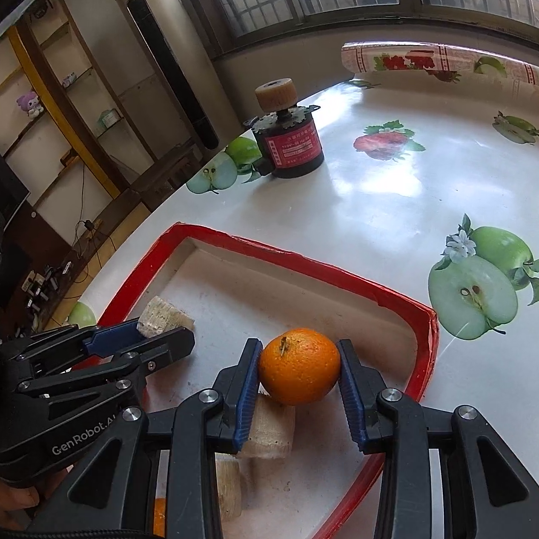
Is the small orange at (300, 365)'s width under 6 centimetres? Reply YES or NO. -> YES
